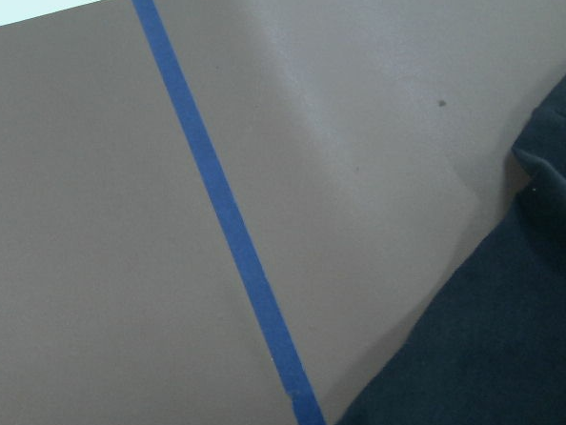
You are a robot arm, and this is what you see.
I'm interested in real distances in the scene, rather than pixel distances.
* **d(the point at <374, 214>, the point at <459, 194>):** 1.7 in
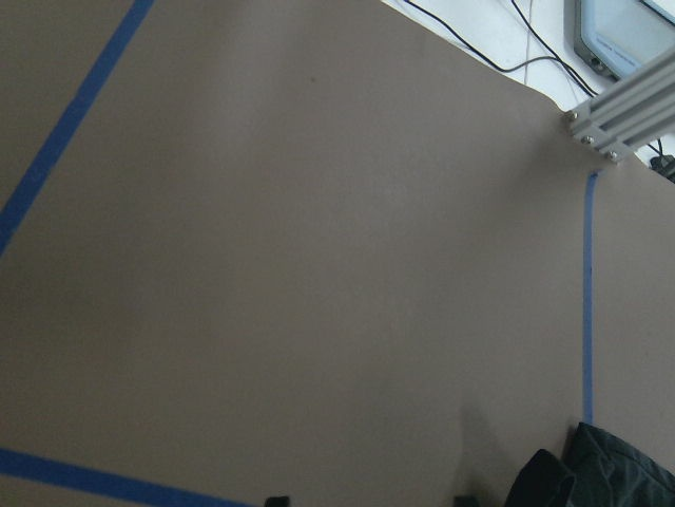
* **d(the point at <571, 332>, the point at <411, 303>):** 5.8 in
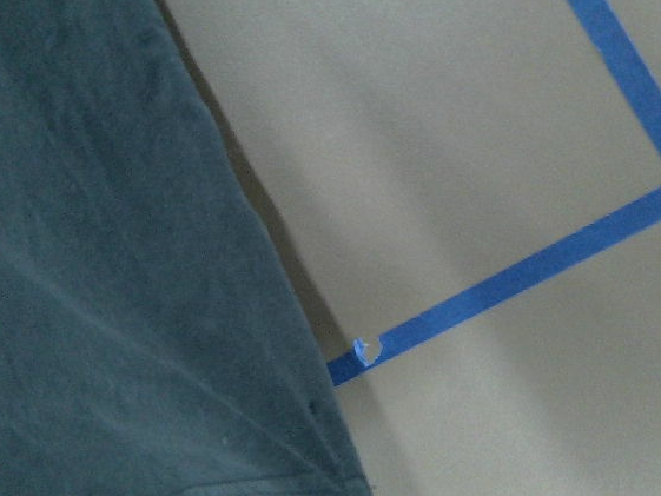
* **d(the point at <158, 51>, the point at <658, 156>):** 7.2 in
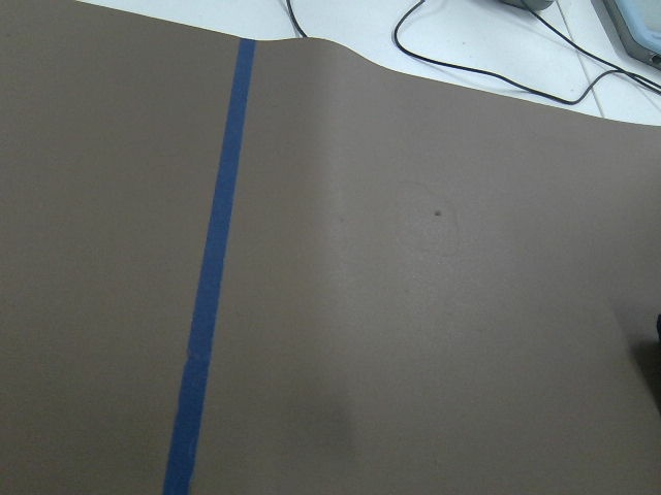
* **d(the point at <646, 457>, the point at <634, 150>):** 9.0 in
